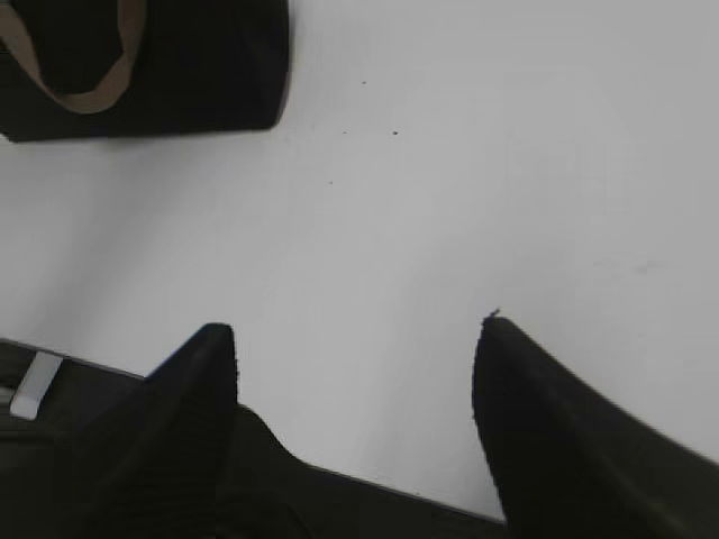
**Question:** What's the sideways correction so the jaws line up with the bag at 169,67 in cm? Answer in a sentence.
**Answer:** With respect to the gripper tips, the lateral displacement of the bag at 169,67 is 13 centimeters left.

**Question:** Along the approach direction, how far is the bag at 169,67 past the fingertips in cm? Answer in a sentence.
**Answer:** Moving straight along its axis, the tool tip reaches the level of the bag at 169,67 after 34 centimeters.

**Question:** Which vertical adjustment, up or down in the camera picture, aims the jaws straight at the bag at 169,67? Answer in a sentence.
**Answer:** Pointing the TCP at the bag at 169,67 means moving it in the image up.

